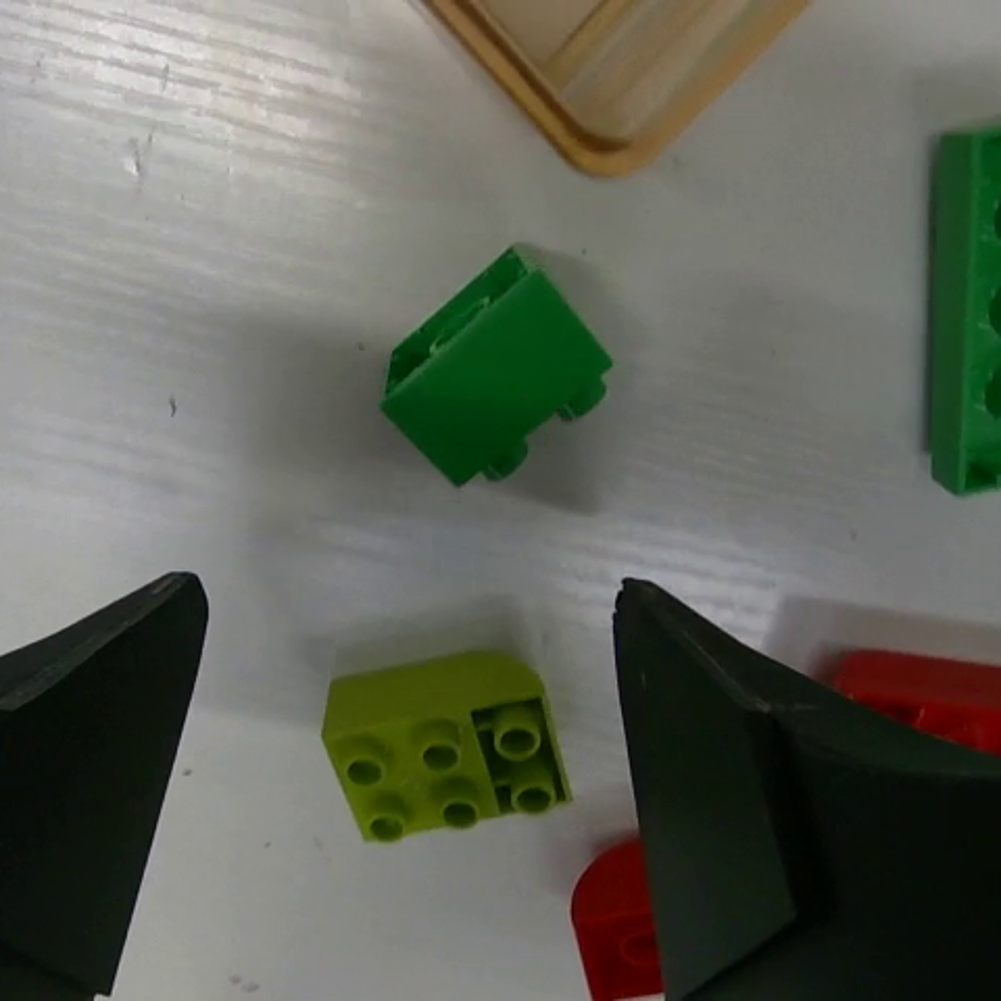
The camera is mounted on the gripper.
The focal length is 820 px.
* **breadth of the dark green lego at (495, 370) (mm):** 31
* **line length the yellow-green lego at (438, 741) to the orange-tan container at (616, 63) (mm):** 126
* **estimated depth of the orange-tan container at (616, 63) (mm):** 133
